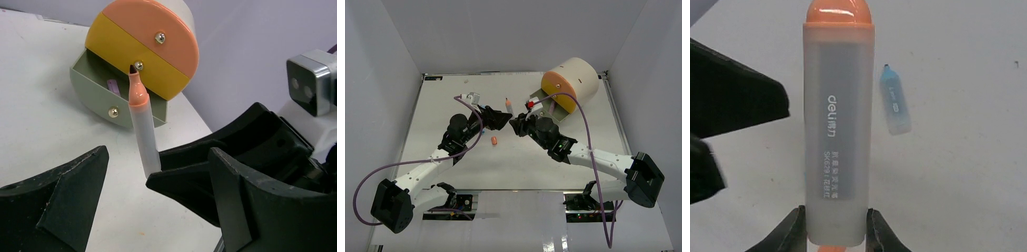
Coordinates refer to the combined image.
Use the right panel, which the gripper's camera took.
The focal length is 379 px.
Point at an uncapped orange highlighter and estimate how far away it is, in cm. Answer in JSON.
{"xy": [837, 125], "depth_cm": 12.7}
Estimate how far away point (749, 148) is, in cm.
46.6
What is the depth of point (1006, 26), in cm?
46.0
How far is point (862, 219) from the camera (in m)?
0.14
